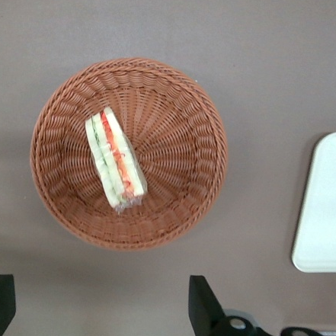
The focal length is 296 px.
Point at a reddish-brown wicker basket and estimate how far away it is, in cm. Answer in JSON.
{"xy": [185, 150], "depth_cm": 48.0}
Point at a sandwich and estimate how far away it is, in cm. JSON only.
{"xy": [113, 160], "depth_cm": 39.7}
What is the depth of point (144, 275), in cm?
56.8
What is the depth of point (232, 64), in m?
0.455
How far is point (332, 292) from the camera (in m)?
0.589
